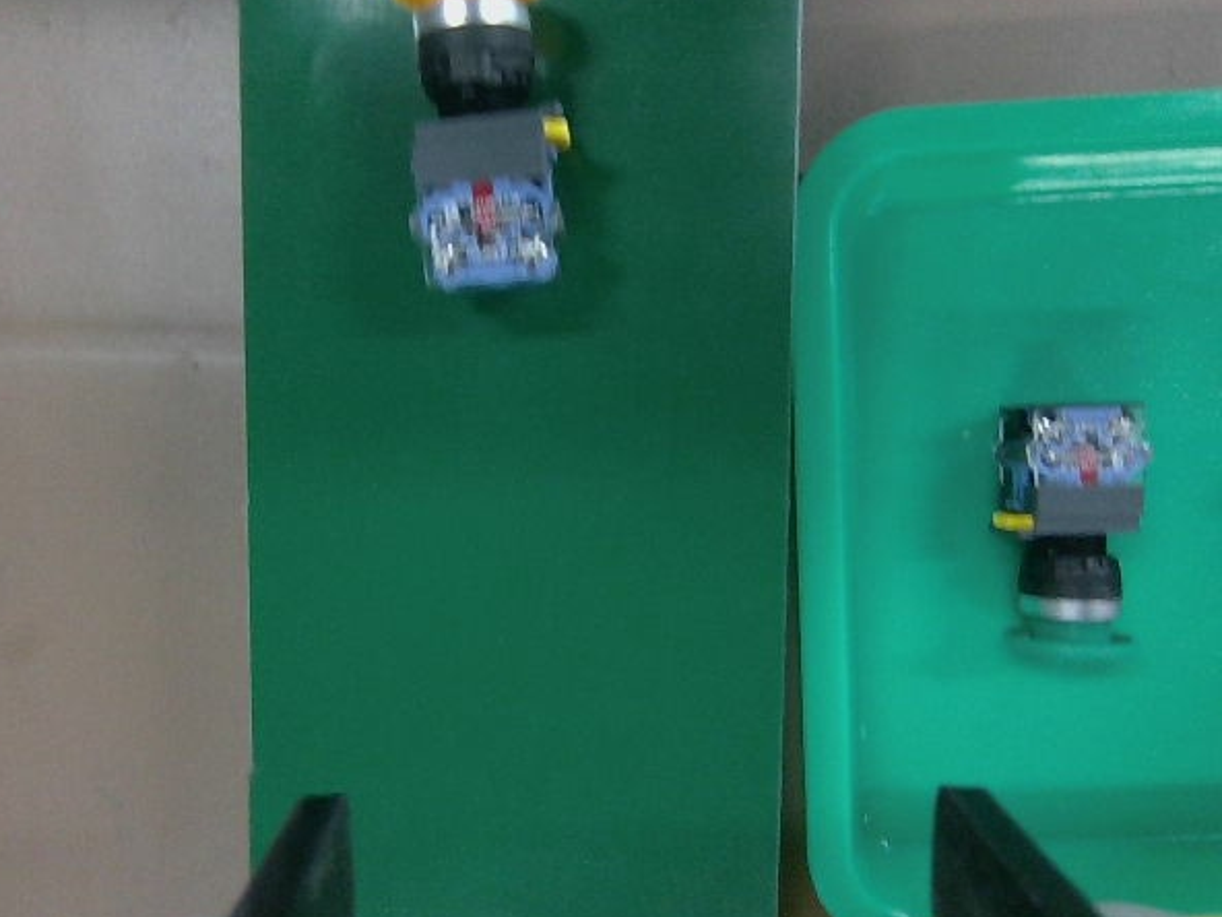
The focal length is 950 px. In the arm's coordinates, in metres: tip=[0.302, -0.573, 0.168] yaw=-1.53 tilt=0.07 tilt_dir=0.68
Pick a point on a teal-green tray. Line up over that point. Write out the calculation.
Teal-green tray: at (1004, 255)
Spot straight below the gripper: (628, 670)
Error right in the image ~ 0.125 m
Error up in the image ~ 0.120 m
Image right, in the arm's axes = (cos(yaw), sin(yaw)) = (cos(-1.53), sin(-1.53)) = (0.041, -0.999)
Image up, in the arm's axes = (-sin(yaw), cos(yaw)) = (0.999, 0.041)
Move = error right * image right + error up * image up = 0.125 * (0.041, -0.999) + 0.120 * (0.999, 0.041) = (0.125, -0.120) m
Goal = tip + move = (0.302, -0.573) + (0.125, -0.120) = (0.427, -0.693) m
Distance to move = sqrt(0.125**2 + (-0.120)**2) = 0.173 m
Lined up before moving (within 0.02 m)? 0.173 >= 0.02, so no
